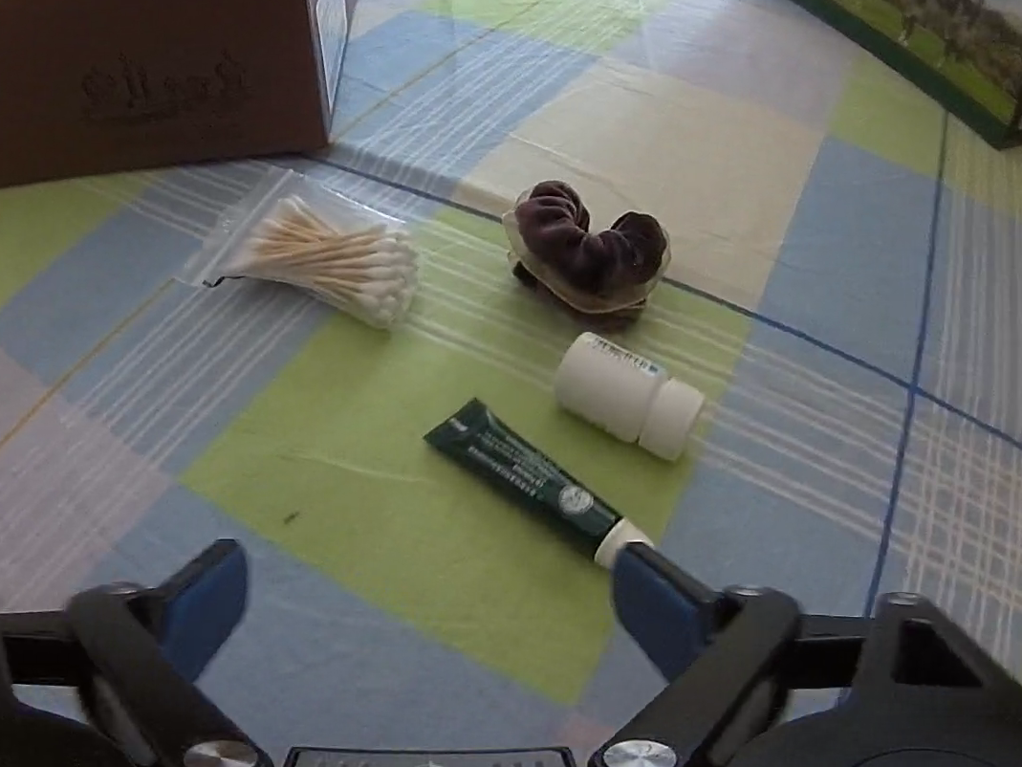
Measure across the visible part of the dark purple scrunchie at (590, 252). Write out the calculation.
True size ≈ 6.0 cm
Edge pixels: (503, 222), (657, 280)
Apparent size = √((657 − 503)² + (280 − 222)²) = 165 px
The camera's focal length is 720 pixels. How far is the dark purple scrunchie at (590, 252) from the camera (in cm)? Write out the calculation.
Depth = focal length × true size / apparent size = 720 × 6.0 / 165 = 26.2 cm
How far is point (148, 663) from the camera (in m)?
0.074
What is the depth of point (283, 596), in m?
0.208
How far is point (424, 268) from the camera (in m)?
0.295
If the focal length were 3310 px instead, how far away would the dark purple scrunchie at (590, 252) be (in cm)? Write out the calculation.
Depth = focal length × true size / apparent size = 3310 × 6.0 / 165 = 120.4 cm
